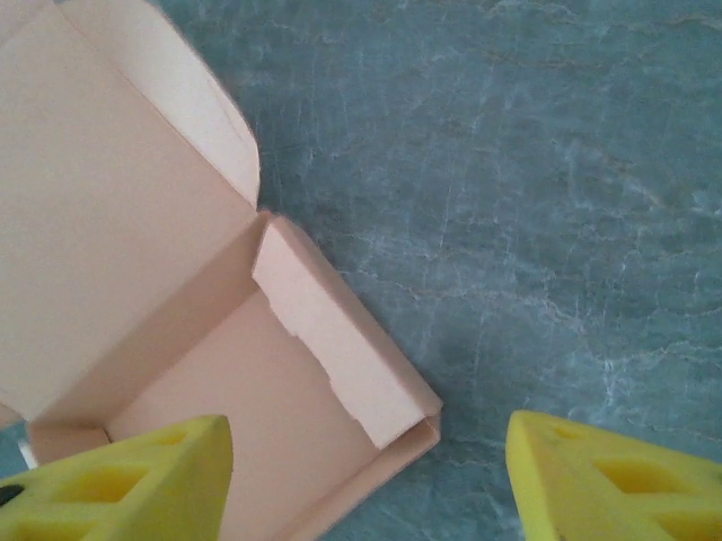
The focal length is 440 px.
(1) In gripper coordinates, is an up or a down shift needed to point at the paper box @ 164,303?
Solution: down
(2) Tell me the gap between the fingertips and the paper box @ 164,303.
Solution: 13.0 cm
